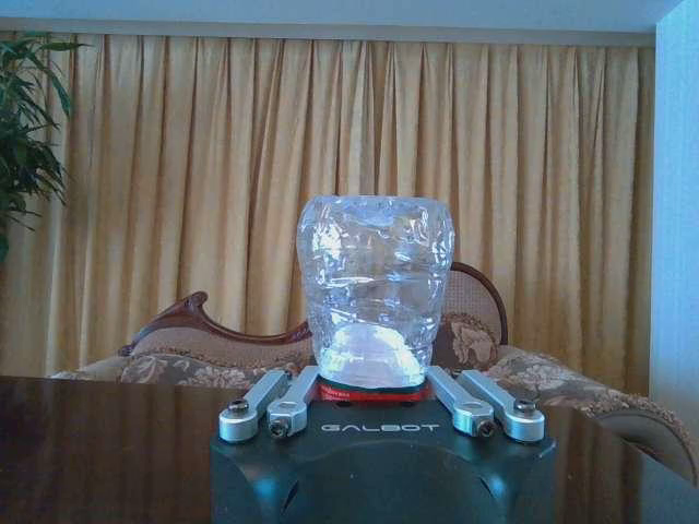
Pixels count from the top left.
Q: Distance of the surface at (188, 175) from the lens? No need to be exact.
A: Around 249 centimetres.
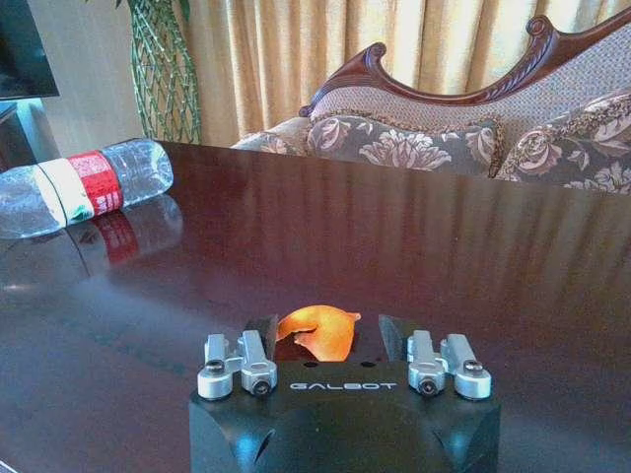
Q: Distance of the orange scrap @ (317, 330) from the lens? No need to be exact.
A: Around 22 centimetres.
